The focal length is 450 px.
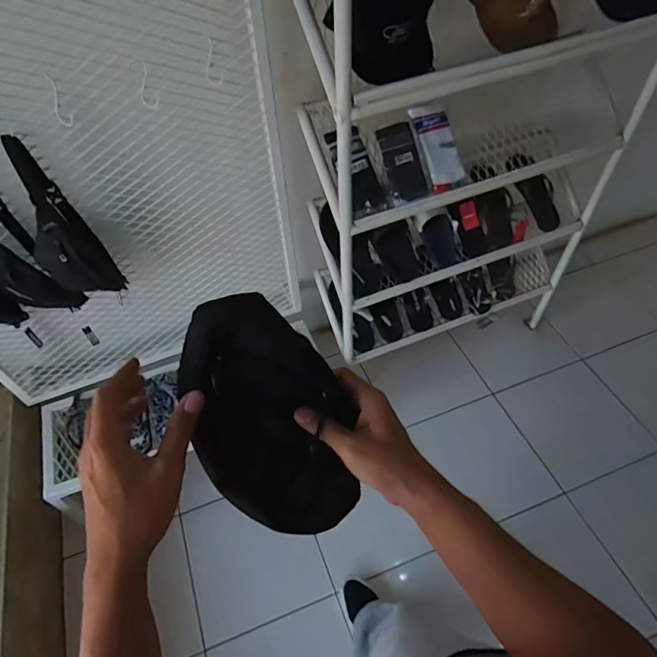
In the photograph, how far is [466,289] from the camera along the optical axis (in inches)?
62.63

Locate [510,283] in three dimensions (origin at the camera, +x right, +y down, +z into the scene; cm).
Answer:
(64.8, -16.2, 164.8)

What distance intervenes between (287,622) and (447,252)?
3.967ft

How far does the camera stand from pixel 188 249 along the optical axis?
1.247m

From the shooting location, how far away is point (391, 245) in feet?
4.375

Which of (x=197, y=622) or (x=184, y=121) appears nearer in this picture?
(x=184, y=121)

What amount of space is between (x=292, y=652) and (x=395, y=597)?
345 mm

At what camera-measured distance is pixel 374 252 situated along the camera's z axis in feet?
4.326

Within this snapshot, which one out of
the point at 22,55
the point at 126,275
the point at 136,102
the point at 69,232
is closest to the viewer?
the point at 22,55

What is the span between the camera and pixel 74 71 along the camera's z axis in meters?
0.851

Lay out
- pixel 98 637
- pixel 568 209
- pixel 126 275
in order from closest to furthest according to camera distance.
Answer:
pixel 98 637
pixel 126 275
pixel 568 209

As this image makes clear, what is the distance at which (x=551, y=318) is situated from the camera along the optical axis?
1.871 m

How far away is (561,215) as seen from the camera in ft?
4.891

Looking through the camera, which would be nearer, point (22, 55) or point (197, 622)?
point (22, 55)

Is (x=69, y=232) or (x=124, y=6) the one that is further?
(x=69, y=232)

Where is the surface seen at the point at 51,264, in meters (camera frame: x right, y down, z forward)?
(-0.660, -0.152, 1.052)

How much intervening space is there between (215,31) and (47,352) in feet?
3.232

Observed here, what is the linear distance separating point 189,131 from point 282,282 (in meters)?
0.562

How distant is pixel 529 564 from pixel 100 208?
112.1 cm

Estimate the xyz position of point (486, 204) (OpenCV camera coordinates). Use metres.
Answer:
(0.473, -0.371, 1.384)

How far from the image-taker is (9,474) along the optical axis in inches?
50.78

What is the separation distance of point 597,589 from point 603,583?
0.085 feet

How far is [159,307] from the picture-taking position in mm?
1356
